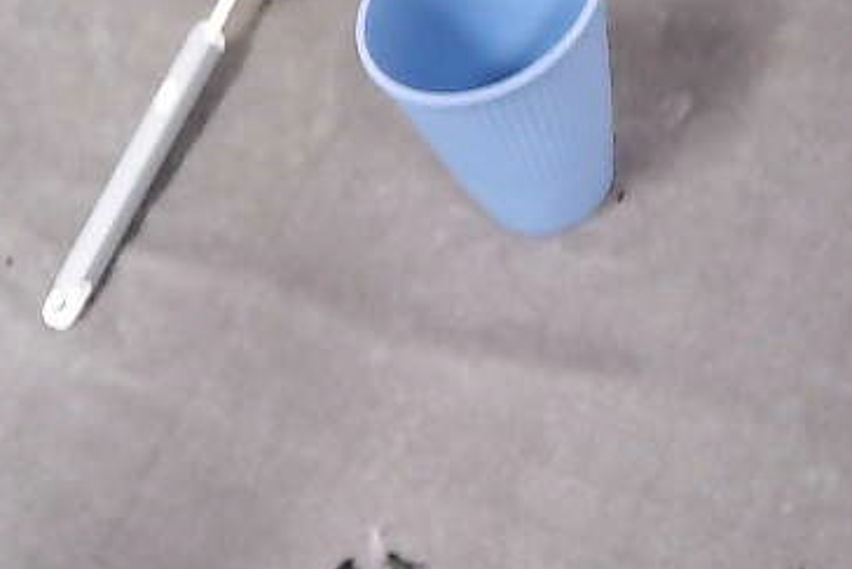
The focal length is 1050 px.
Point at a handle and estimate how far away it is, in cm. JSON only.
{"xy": [104, 232], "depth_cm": 49.8}
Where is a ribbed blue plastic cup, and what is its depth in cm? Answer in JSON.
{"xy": [483, 12], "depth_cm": 38.9}
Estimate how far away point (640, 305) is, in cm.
40.0
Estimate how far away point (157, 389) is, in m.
0.467
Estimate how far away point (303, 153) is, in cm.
49.0
